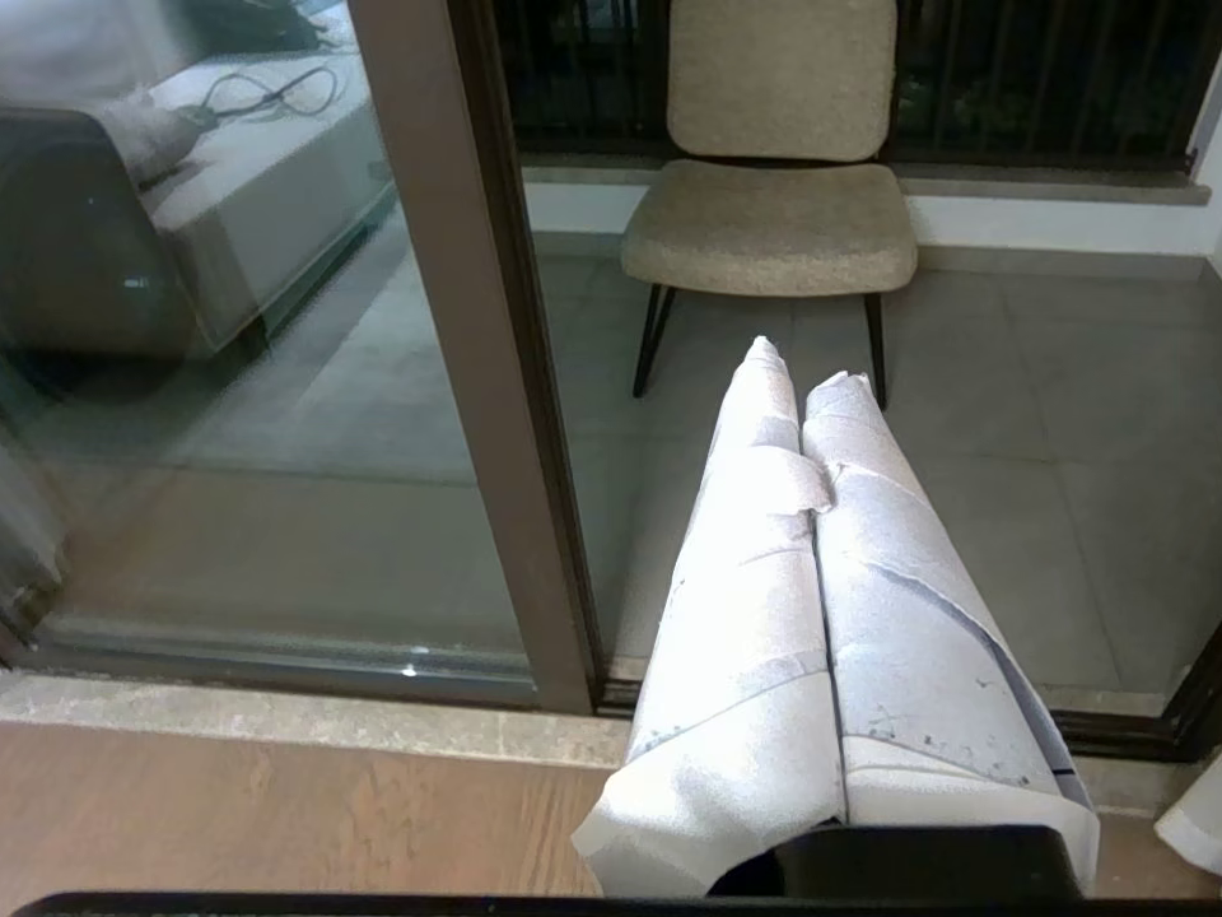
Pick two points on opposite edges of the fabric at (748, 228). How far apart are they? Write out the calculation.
True size ≈ 61.6 cm
Edge pixels: (629, 226), (912, 232)
Size in the image = √((912 − 629)² + (232 − 226)²) = 283 px
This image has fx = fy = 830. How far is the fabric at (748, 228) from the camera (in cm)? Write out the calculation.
Depth = focal length × true size ÷ size in the image = 830 × 61.6 ÷ 283 = 180.7 cm
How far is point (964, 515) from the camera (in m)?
1.663
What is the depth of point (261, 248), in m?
0.820
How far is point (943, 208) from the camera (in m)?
2.271
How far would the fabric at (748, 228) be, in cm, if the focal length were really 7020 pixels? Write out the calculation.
Depth = focal length × true size ÷ size in the image = 7020 × 61.6 ÷ 283 = 1528.0 cm
